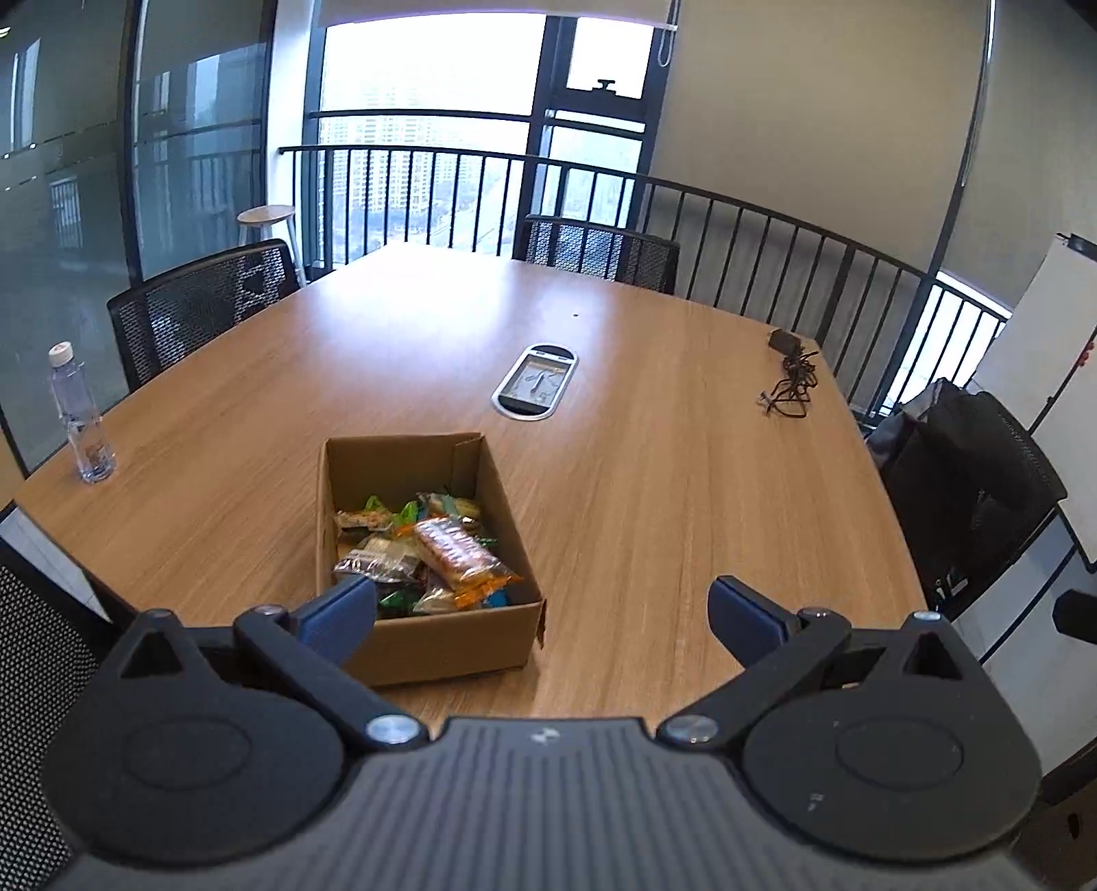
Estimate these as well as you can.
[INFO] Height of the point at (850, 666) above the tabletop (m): 0.318
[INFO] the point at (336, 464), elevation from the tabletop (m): 0.079
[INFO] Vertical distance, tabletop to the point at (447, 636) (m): 0.084
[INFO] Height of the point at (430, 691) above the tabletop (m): 0.000
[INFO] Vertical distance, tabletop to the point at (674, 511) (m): 0.000
